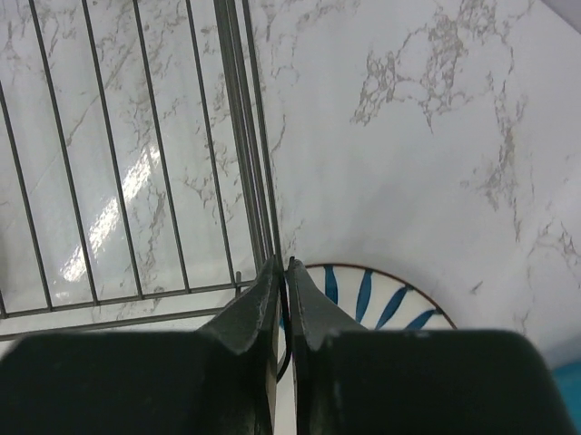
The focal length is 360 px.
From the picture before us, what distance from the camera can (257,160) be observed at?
0.786ft

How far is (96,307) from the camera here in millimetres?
253

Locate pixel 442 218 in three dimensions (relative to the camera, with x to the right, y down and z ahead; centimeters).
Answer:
(10.8, 0.0, 25.0)

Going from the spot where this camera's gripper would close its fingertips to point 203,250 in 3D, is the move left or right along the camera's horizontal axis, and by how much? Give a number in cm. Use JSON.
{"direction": "left", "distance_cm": 5.8}

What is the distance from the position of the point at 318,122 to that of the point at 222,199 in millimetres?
84

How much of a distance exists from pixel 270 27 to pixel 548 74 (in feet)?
0.63

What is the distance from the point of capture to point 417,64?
23.9 centimetres

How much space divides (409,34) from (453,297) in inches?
7.32

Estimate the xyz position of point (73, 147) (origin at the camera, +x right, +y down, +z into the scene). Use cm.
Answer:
(-14.7, -4.9, 24.1)

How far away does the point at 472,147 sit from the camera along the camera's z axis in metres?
0.24

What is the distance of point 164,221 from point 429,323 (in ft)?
0.65

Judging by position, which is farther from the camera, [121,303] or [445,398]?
[121,303]

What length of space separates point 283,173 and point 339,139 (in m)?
0.04

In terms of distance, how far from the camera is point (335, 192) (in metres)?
0.25

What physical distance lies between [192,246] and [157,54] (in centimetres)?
13.1

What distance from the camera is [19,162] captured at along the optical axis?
0.24 m

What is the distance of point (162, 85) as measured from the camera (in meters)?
0.24

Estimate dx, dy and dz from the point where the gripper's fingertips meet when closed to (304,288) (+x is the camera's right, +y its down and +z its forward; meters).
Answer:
(0.007, 0.001, -0.041)

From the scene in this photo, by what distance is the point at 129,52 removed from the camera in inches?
9.27

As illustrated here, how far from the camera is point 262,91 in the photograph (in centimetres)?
23.9

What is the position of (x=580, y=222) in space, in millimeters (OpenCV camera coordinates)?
(209, 3, 252)

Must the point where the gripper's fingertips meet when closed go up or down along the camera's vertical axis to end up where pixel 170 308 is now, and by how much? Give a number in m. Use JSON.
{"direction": "down", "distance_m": 0.044}

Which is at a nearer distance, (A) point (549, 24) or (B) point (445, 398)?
(B) point (445, 398)

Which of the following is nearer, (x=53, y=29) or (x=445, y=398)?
(x=445, y=398)

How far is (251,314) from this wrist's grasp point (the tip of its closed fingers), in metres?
0.06
